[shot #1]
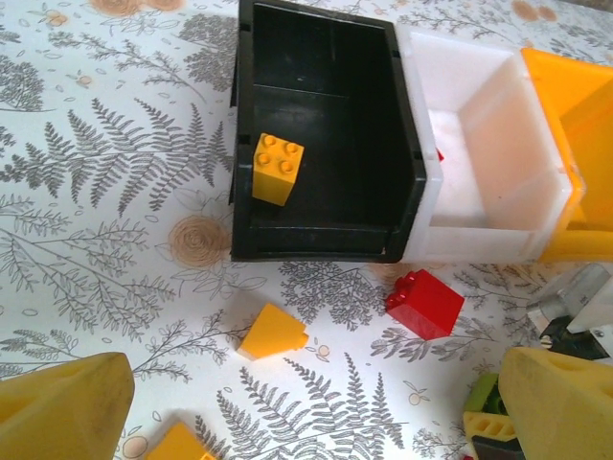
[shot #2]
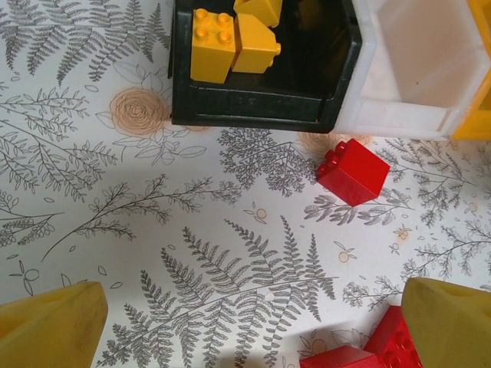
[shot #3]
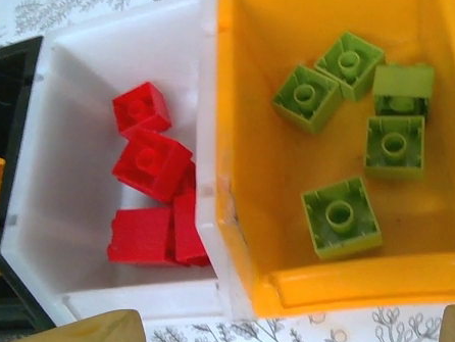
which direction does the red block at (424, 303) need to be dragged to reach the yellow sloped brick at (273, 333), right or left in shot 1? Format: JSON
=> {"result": "left"}
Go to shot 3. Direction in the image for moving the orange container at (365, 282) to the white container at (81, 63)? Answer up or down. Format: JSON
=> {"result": "up"}
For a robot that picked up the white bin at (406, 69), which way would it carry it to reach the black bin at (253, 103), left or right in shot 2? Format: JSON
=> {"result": "left"}
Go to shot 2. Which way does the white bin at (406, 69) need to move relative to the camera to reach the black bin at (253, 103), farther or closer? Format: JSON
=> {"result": "closer"}
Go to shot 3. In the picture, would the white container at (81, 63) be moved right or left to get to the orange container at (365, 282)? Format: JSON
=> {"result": "right"}
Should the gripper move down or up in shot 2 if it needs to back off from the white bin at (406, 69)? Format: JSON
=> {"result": "down"}
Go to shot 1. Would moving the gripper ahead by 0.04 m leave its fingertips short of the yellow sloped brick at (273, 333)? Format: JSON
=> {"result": true}
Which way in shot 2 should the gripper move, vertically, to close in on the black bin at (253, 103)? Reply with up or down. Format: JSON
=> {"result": "up"}
